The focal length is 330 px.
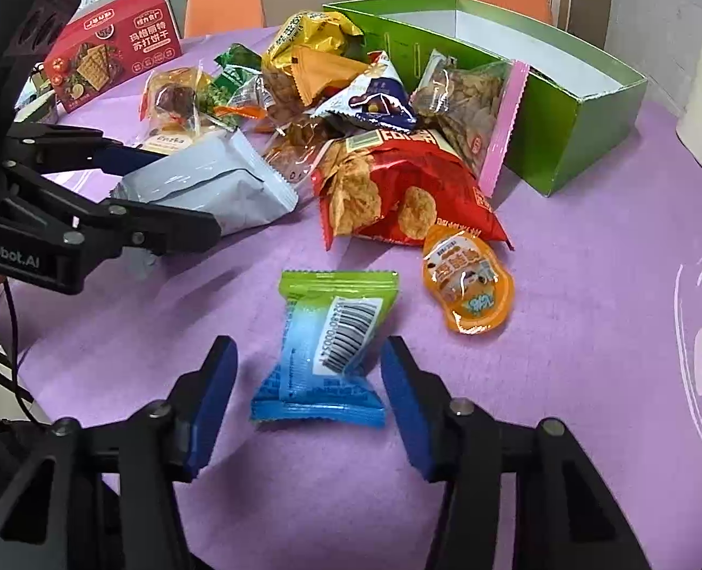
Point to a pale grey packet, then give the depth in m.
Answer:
(209,185), 0.149 m

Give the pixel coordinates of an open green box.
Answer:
[576, 104]

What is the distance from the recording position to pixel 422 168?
0.441ft

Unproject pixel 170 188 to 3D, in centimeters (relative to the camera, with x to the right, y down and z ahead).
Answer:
(-8.9, -4.8, 14.2)

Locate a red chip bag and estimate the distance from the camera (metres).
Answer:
(392, 185), 0.139 metres

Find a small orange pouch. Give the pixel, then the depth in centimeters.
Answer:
(468, 282), 12.8 centimeters

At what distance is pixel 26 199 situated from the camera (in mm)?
77

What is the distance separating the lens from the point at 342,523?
96 mm

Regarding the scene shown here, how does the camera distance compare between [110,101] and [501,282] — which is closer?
[501,282]

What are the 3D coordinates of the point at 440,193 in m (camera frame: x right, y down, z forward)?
(0.040, -0.039, 0.138)

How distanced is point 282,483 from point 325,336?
5.9cm

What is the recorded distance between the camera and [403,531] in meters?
0.09

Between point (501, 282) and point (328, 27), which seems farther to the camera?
point (328, 27)

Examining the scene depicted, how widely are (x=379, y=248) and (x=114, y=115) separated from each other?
15.01 inches

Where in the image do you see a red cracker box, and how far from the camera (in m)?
[112,50], 0.321 m

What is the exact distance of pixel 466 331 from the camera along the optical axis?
127 mm

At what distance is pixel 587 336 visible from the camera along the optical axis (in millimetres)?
129

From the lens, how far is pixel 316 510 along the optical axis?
0.325 ft

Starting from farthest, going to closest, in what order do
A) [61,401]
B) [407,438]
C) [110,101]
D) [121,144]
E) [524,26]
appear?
1. [110,101]
2. [524,26]
3. [121,144]
4. [61,401]
5. [407,438]

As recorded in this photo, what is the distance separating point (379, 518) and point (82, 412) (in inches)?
5.58

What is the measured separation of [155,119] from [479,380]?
10.83 inches

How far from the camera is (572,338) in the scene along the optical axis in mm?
129
